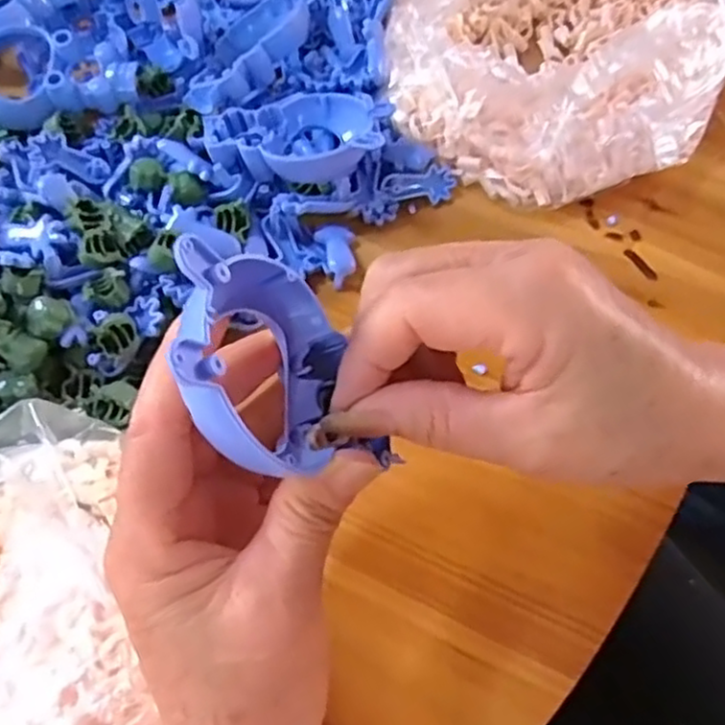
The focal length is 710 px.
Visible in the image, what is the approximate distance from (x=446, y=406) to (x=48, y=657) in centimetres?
17.8

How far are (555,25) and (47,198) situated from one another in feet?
1.055

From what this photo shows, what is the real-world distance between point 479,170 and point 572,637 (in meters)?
0.236

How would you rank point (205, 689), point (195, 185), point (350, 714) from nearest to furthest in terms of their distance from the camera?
point (205, 689) < point (350, 714) < point (195, 185)

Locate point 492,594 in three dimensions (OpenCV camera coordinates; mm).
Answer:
(54, 96, 292)

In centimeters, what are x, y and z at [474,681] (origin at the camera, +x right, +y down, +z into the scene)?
(4.4, 12.5, 27.7)

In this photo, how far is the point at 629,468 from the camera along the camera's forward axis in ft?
0.632

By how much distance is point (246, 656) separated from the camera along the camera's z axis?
18.4cm

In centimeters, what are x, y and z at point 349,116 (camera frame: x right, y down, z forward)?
(-0.7, -13.2, 37.8)

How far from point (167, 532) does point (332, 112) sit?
10.39 inches

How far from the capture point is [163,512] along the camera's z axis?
0.624 ft

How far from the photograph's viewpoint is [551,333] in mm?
176

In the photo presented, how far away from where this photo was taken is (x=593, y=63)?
0.361 meters

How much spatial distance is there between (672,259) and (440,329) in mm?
236

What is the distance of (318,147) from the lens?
387 mm

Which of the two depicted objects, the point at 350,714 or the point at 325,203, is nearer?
the point at 350,714

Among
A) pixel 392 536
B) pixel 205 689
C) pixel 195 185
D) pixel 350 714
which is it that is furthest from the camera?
pixel 195 185

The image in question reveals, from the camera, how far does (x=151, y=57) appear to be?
427mm

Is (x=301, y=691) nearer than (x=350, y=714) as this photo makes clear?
Yes

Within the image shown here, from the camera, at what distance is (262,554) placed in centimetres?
19.5

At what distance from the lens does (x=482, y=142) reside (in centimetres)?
37.6

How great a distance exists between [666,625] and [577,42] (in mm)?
407

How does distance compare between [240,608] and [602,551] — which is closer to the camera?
[240,608]
